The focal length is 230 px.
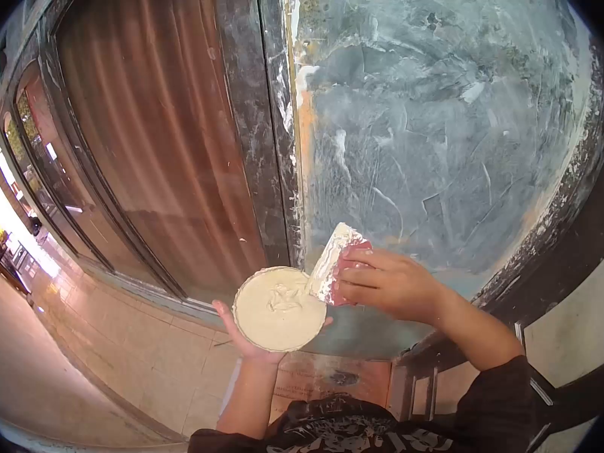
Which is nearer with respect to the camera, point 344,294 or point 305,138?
point 344,294

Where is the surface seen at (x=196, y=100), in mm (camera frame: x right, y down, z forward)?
(-320, -392, 585)

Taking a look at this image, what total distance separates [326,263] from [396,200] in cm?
18.6

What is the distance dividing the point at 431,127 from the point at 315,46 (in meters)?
0.21

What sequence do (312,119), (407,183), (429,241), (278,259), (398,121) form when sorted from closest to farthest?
(398,121)
(312,119)
(407,183)
(429,241)
(278,259)

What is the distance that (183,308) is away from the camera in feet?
4.43

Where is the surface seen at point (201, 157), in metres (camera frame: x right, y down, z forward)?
(-0.361, -0.251, 0.755)

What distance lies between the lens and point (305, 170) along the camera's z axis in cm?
41.1

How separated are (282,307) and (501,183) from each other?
0.47 meters

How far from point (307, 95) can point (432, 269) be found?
499mm

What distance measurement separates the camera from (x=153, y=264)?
36.05 inches

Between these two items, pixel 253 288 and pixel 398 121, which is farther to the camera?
pixel 253 288

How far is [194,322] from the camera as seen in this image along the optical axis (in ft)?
4.65

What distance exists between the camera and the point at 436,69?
8.99 inches

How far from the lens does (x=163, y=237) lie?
107.5cm

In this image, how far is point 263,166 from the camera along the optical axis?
431mm

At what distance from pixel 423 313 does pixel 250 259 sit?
3.232ft

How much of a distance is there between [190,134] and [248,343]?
670 mm

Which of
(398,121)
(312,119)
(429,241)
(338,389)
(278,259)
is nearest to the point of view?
(398,121)

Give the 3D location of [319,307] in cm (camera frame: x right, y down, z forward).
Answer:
(3.0, 13.3, 36.6)

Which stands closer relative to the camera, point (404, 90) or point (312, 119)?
point (404, 90)

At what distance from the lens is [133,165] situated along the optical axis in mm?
776

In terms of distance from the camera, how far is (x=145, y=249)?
2.748 ft
